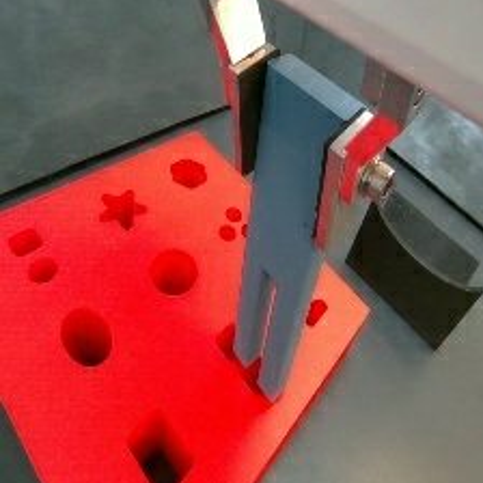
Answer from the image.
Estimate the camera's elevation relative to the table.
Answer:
0.247m
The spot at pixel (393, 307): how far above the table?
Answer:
0.000m
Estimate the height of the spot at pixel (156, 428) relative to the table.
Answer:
0.031m
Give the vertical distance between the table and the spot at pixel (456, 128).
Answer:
0.062m
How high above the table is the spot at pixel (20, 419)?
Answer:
0.050m
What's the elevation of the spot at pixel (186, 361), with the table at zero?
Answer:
0.049m
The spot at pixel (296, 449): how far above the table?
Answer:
0.000m
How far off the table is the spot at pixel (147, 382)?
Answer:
0.049m
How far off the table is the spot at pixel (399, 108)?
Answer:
0.213m
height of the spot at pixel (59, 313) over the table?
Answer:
0.049m
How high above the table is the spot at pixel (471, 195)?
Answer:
0.021m
